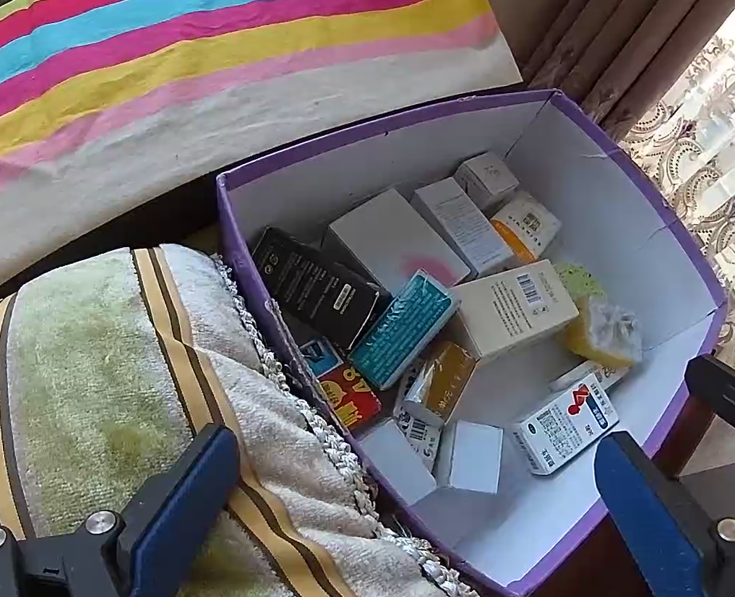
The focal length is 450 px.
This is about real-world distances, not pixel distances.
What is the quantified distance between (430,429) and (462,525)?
0.074 meters

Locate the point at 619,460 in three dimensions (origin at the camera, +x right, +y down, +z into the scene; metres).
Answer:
(0.057, 0.037, 0.085)

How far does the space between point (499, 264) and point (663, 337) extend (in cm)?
17.9

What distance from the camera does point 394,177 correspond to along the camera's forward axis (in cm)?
32.6

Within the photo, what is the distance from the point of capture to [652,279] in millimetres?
333

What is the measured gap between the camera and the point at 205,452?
91 millimetres

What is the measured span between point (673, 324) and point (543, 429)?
178mm

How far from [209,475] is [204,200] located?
16.2cm

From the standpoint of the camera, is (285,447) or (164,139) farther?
(164,139)

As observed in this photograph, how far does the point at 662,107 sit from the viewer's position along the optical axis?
2.669 feet

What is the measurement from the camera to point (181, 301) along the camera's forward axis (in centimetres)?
15.0

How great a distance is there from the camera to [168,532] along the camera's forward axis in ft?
0.228

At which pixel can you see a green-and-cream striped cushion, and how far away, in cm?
[84,382], 10.2 cm

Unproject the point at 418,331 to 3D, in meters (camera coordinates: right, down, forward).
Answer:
(0.029, 0.019, 0.256)

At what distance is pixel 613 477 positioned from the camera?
0.087 metres

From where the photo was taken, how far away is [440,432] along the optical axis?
26.7 centimetres

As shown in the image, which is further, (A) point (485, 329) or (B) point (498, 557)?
(A) point (485, 329)

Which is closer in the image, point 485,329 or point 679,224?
point 485,329
